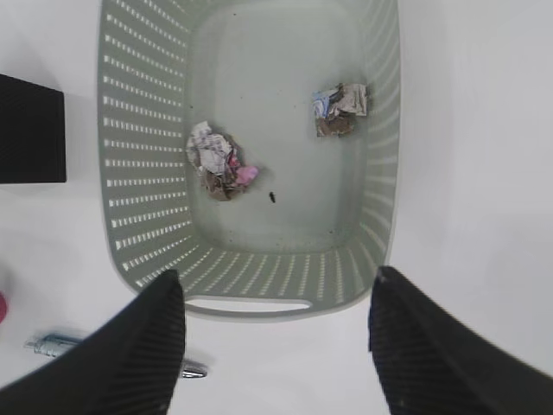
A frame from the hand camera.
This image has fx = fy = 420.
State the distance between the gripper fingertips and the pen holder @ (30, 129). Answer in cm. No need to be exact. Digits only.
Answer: 26
